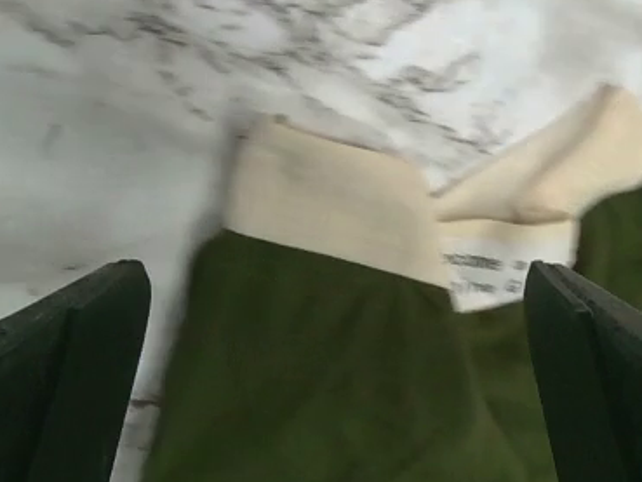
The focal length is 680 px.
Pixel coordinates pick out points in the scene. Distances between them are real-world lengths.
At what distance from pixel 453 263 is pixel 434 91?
64mm

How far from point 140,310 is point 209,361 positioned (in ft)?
0.218

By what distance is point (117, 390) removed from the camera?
0.438 ft

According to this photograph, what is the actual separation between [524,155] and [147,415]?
0.505ft

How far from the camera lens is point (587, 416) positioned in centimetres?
10.8

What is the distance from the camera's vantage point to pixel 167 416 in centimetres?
21.1

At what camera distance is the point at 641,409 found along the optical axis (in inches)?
3.41

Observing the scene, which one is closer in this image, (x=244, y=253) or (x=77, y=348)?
(x=77, y=348)

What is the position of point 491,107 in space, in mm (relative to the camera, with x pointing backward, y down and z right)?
(-226, -45, 58)

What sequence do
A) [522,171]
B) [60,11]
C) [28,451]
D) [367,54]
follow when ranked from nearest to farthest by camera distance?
[28,451] → [60,11] → [367,54] → [522,171]

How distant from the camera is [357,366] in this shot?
0.217 meters

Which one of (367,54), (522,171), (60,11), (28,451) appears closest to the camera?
(28,451)

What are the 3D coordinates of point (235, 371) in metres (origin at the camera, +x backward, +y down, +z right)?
(-0.210, 0.039, -0.025)

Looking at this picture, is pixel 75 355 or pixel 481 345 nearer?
pixel 75 355

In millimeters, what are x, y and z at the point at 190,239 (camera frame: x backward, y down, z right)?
(-205, -1, -38)

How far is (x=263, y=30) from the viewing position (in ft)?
0.621

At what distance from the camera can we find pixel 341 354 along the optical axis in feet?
0.706

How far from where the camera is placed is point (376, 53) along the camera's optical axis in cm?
20.4

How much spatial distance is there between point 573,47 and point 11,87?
0.582ft

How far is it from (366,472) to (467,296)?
72mm

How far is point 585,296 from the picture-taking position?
4.53 inches

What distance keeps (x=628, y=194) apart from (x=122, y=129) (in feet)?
0.613
